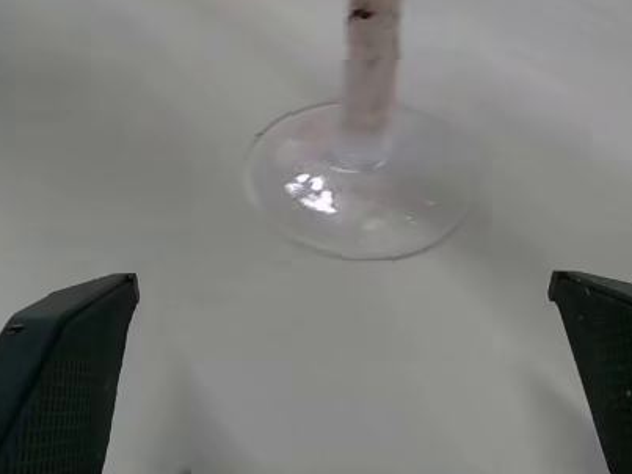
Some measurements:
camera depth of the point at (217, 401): 128 mm.
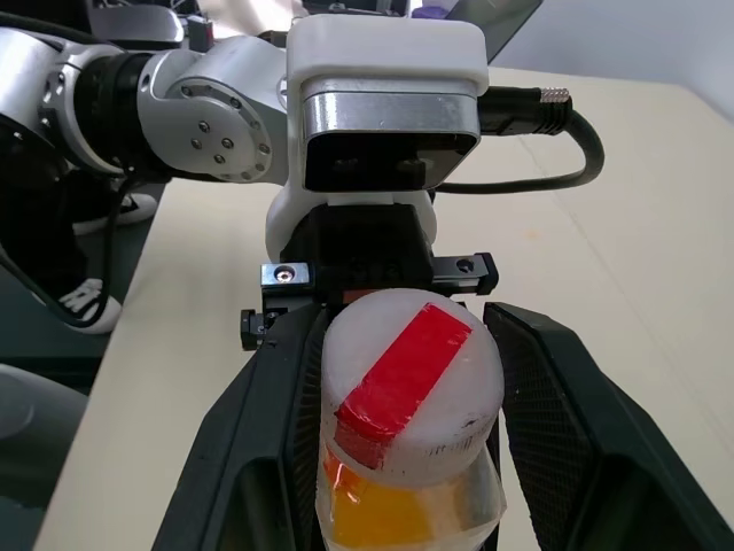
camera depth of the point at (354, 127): 94 mm.
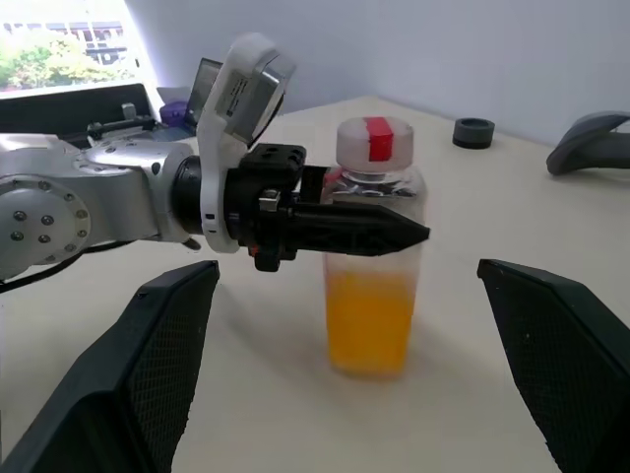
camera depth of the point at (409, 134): 193 mm.
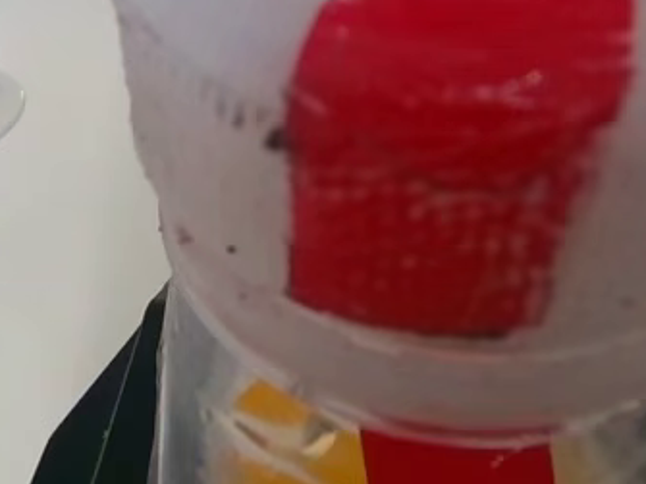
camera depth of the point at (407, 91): 88 mm.
